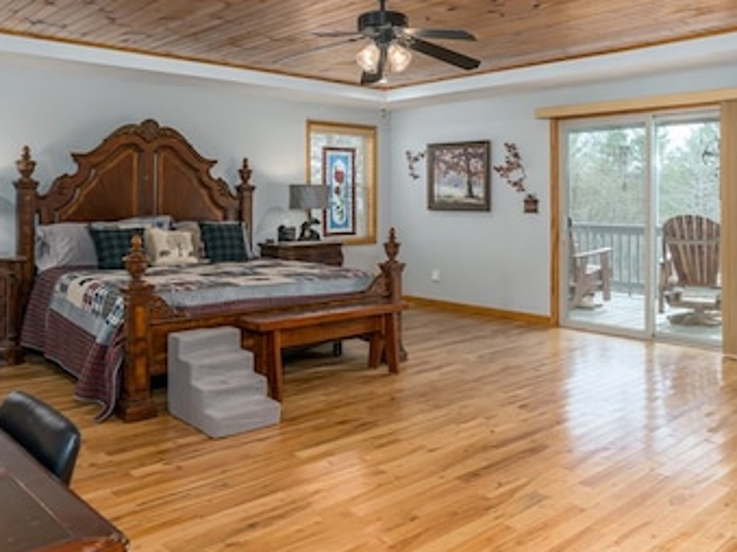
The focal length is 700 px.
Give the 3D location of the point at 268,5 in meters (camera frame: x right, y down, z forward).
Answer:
(-0.63, -1.73, 4.39)

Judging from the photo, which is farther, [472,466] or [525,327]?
[525,327]

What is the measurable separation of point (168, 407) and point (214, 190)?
299 centimetres

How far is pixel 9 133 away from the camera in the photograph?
19.4 feet

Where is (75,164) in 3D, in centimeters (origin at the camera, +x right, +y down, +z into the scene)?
(-255, -99, 624)

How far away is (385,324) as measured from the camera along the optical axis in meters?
5.23

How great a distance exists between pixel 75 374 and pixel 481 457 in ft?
9.39

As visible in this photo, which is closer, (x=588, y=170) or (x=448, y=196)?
(x=588, y=170)

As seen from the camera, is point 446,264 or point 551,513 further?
point 446,264

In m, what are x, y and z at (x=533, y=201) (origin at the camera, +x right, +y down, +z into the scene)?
(1.69, -0.77, 7.04)

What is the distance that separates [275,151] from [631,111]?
3.66m

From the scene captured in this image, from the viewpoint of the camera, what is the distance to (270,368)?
448 cm

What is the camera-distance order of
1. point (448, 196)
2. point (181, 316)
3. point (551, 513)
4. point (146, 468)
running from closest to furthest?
point (551, 513) → point (146, 468) → point (181, 316) → point (448, 196)

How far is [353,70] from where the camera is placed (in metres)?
6.62

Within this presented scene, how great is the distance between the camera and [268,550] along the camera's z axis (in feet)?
8.85

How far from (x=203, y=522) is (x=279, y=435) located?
40.4 inches

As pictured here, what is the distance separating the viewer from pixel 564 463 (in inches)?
136

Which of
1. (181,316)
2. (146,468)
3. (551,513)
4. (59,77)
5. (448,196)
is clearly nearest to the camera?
(551,513)

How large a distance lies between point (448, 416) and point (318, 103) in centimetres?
461

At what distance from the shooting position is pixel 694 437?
3759 mm

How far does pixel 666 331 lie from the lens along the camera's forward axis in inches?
243

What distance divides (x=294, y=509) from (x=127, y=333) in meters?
1.78

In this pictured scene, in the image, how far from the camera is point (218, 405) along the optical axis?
405 centimetres
